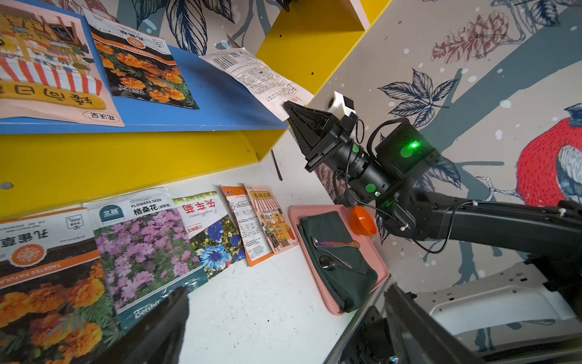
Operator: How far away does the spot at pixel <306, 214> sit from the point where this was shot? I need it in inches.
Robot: 24.0 inches
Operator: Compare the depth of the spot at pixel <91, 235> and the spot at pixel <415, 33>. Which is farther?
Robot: The spot at pixel <415, 33>
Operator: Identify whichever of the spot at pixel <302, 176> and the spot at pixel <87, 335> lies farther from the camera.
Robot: The spot at pixel <302, 176>
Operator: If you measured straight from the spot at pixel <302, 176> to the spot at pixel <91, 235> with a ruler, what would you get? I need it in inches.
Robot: 22.8 inches
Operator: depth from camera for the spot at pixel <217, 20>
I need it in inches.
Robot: 22.2 inches
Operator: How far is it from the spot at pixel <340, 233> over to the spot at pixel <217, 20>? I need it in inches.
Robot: 27.2 inches
